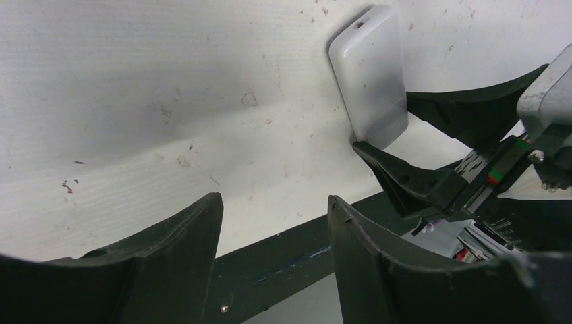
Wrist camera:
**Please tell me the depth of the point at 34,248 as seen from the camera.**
16.4 cm.

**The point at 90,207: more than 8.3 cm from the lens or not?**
Yep.

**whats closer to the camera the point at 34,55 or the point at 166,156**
The point at 34,55.

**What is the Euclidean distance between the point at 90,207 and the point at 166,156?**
5.2 cm.

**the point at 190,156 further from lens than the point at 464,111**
Nope.

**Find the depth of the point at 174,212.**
20.6 cm.

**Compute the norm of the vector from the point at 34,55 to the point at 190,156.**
9.1 cm.

